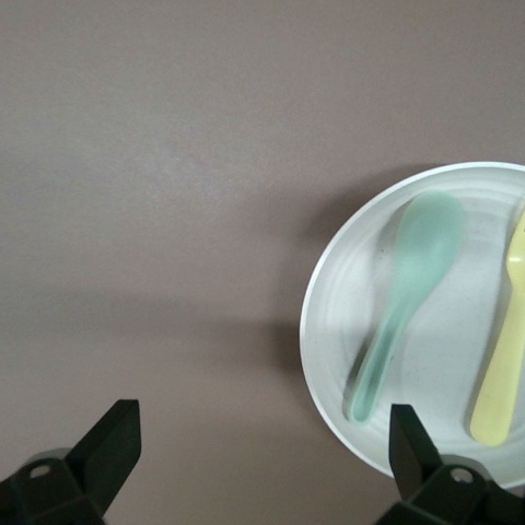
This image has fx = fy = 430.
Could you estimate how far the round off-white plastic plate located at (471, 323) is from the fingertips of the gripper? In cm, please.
16.3

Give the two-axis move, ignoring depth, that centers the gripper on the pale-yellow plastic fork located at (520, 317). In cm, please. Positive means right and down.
14.8, -2.3

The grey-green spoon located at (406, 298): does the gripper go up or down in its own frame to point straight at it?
up

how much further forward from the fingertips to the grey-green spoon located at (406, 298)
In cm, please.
9.2

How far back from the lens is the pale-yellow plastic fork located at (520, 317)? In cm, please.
25.6

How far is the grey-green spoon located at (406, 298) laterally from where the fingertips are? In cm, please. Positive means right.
7.8

